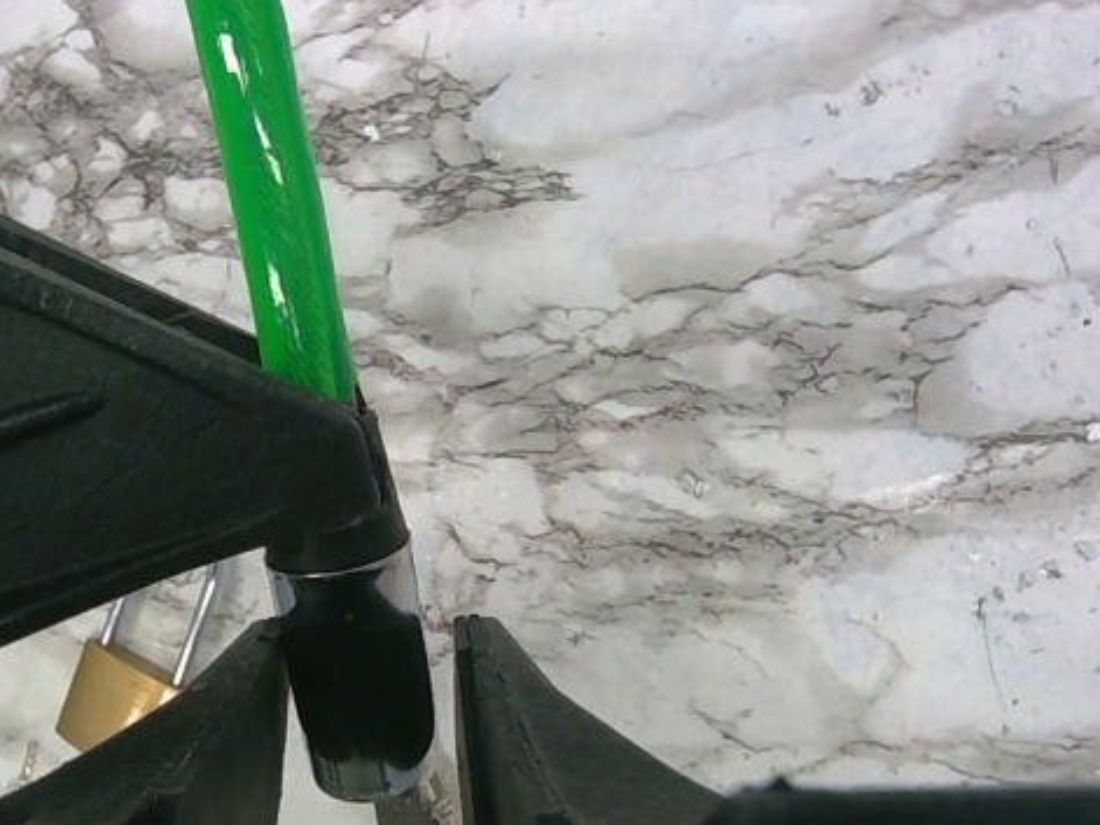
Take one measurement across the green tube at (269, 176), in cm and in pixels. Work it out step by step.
Actual size ≈ 1.1 cm
Edge pixels: (229, 185), (314, 167)
Size in the image = √((314 - 229)² + (185 - 167)²) = 87 px
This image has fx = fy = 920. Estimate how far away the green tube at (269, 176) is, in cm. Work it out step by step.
Depth = focal length × actual size / size in the image = 920 × 1.1 / 87 = 11.6 cm
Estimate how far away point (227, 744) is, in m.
0.095
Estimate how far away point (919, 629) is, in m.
0.299
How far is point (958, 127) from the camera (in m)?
0.301
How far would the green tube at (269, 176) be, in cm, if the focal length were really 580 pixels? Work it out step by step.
Depth = focal length × actual size / size in the image = 580 × 1.1 / 87 = 7.3 cm
